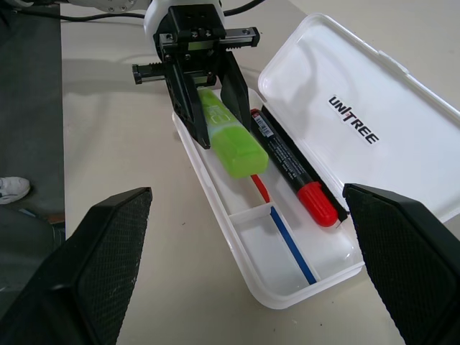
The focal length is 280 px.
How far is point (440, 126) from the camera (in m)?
0.17
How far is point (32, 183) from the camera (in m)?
0.94
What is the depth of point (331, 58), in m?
0.23
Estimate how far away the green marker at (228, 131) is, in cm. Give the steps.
Physical span ≈ 2.6 cm
Edge pixels: (211, 146), (240, 123)
Span in the image = √((240 − 211)² + (146 − 123)²) = 37 px
Distance from the camera = focal length × physical span / span in the image = 280 × 2.6 / 37 = 19.7 cm
